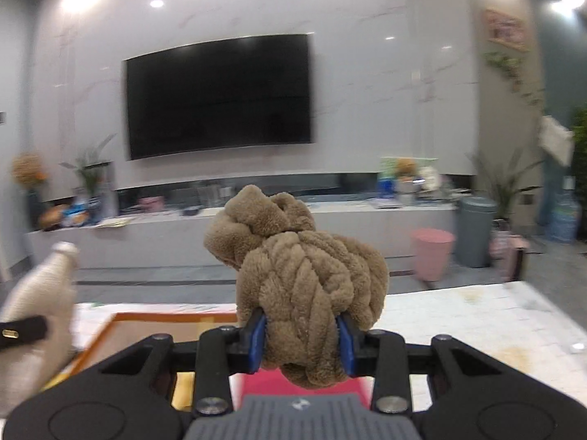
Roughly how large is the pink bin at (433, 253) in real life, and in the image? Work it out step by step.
Real size: about 27.6 cm
Opposite edges: (430, 281), (434, 228)
Size in pixels = sqrt((434 - 430)^2 + (281 - 228)^2) = 53 px
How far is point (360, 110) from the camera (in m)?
1.735
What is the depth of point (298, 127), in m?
1.667
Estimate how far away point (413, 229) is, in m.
1.748
